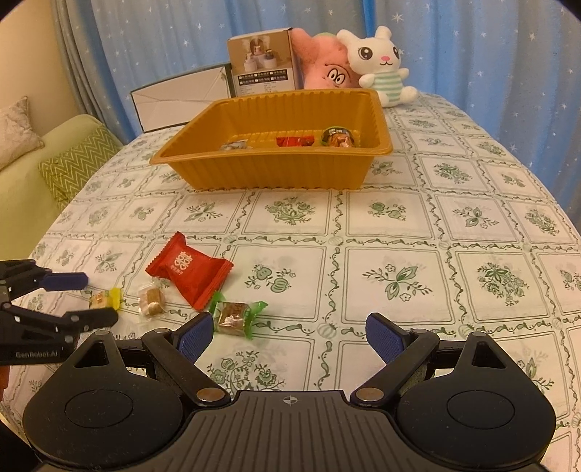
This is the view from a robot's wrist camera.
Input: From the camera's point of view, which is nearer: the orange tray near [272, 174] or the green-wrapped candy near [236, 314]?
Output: The green-wrapped candy
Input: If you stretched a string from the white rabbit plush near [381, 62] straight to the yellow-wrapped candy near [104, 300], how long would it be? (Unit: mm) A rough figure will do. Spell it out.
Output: Five hundred eighty-four millimetres
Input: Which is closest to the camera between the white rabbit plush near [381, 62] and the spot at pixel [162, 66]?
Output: The white rabbit plush near [381, 62]
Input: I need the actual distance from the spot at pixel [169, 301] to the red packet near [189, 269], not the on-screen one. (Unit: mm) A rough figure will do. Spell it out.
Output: Thirty-seven millimetres
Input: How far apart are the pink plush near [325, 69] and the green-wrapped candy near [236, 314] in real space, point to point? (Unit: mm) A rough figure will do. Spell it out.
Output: Five hundred twenty-four millimetres
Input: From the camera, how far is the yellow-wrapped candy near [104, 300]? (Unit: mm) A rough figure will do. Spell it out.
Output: Two hundred ten millimetres
